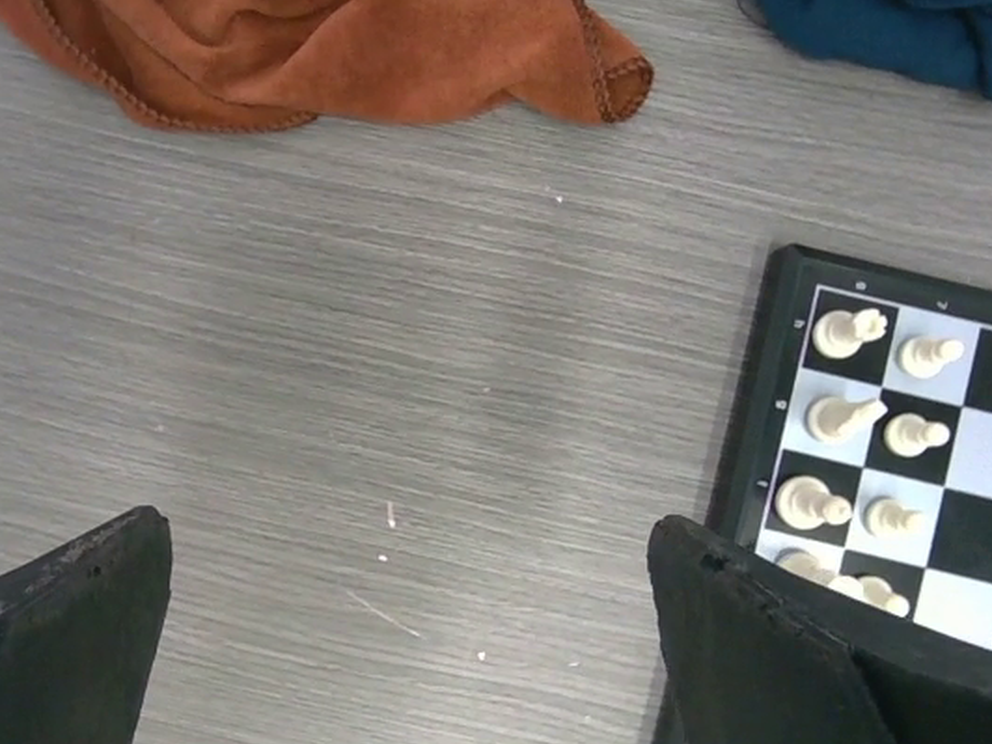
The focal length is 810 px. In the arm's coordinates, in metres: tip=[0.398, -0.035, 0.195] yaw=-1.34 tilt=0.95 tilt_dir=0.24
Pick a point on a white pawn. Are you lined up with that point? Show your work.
White pawn: pixel (847, 330)
Spot straight below the gripper: (416, 506)
Error right in the picture ≈ 0.160 m
Error up in the picture ≈ 0.066 m
Picture right, in the arm's axes = (cos(yaw), sin(yaw)) = (cos(-1.34), sin(-1.34)) = (0.229, -0.973)
Picture up, in the arm's axes = (-sin(yaw), cos(yaw)) = (0.973, 0.229)
Move = error right × picture right + error up × picture up = 0.160 × (0.229, -0.973) + 0.066 × (0.973, 0.229) = (0.101, -0.141) m
Goal = tip + move = (0.398, -0.035) + (0.101, -0.141) = (0.499, -0.176) m
Distance to move = √(0.101² + (-0.141)²) = 0.173 m
Lined up (within 0.02 m)? 0.173 ≥ 0.02, so no
